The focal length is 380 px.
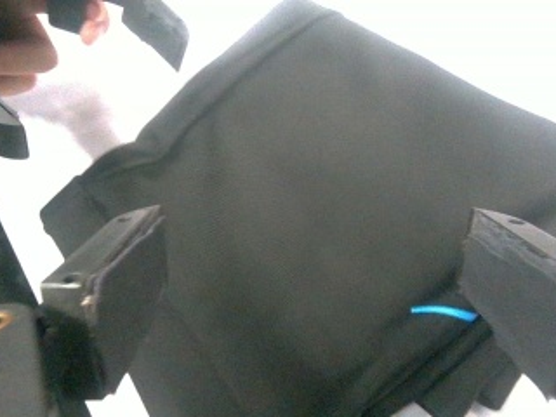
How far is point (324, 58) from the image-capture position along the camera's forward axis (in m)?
0.233

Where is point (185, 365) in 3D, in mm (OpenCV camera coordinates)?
(-37, 63, 150)

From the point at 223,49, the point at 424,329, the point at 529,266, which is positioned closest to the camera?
the point at 529,266

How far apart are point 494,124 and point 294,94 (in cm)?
10.6

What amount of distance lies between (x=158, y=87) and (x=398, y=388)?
0.230m

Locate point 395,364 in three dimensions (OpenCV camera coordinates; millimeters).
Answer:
(41, 54, 132)

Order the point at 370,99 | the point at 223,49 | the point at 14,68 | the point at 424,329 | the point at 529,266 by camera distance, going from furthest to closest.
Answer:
the point at 223,49
the point at 370,99
the point at 14,68
the point at 424,329
the point at 529,266

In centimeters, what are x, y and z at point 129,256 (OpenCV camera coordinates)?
(-2.9, 0.9, 7.3)

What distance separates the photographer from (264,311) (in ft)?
0.502

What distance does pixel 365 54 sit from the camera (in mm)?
228

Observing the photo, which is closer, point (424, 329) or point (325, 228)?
point (424, 329)

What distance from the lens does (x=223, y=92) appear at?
0.241 meters

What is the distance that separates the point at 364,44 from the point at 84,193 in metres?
0.189

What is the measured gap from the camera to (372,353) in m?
0.136

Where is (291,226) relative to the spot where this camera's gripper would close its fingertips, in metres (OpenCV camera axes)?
(-0.002, 0.002, 0.061)

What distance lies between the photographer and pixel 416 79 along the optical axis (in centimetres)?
21.0

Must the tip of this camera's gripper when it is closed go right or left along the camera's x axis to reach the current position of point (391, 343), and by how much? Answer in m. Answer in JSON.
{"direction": "right", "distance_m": 0.033}

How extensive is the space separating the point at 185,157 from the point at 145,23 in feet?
0.232

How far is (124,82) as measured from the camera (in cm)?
27.1

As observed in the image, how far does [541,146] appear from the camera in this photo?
0.170 metres

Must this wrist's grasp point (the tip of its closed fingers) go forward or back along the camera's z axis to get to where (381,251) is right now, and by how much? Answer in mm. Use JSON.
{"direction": "forward", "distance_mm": 42}

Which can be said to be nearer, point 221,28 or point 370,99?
point 370,99

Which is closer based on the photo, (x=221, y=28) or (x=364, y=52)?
(x=364, y=52)

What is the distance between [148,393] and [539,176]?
0.184 meters

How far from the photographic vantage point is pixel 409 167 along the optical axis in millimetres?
176

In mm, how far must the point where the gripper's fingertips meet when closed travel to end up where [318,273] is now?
48
